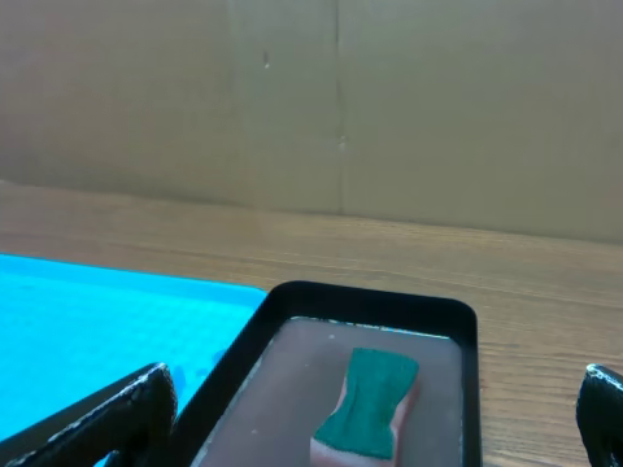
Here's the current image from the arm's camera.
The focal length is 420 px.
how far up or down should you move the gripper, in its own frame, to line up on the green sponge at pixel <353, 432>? Down: 0.154 metres.
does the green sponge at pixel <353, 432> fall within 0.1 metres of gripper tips Nope.
